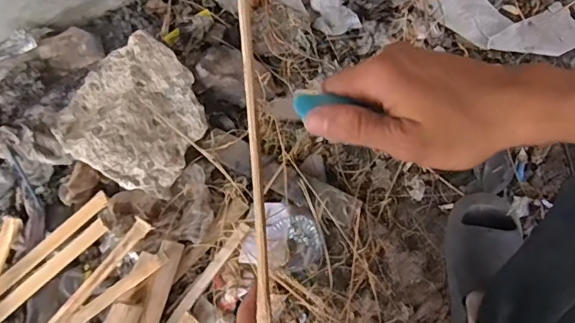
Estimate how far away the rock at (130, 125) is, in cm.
78.1
